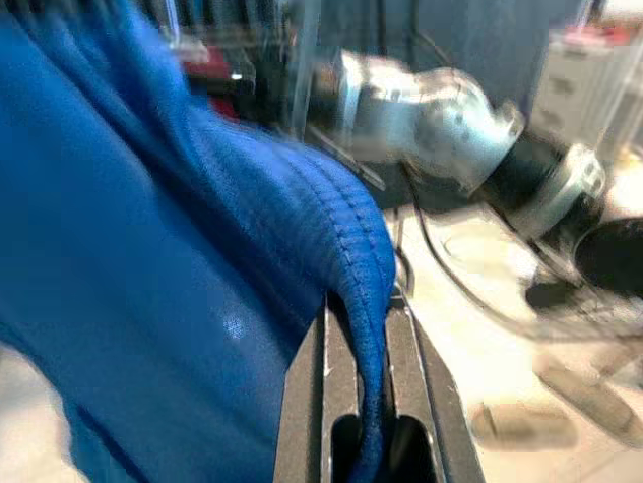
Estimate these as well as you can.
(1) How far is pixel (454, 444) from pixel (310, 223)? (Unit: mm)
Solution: ~53 mm
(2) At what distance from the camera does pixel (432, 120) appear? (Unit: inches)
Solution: ~10.8 in
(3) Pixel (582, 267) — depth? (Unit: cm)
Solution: ~27.6 cm
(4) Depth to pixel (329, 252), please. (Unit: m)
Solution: ~0.089 m
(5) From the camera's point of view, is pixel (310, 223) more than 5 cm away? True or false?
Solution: true
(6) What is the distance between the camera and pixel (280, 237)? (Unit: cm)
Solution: ~10.7 cm
